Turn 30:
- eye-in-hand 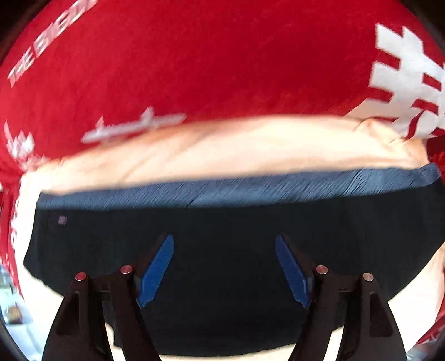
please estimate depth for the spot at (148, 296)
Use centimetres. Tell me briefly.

7.3 centimetres.

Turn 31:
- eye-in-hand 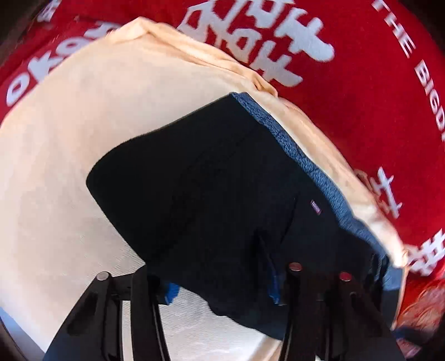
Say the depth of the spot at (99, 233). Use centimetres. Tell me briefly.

12.0 centimetres or so.

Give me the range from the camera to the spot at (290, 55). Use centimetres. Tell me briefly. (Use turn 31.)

Its depth is about 14.4 centimetres.

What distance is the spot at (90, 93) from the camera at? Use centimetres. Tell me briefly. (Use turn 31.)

It's roughly 14.1 centimetres from the lens.

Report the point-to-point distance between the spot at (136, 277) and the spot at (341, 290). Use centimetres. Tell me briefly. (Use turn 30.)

Somewhere around 10.6 centimetres.

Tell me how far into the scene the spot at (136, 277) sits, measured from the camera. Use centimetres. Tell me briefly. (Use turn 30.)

7.2 centimetres, roughly.

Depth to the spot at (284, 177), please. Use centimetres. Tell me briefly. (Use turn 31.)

16.6 centimetres.

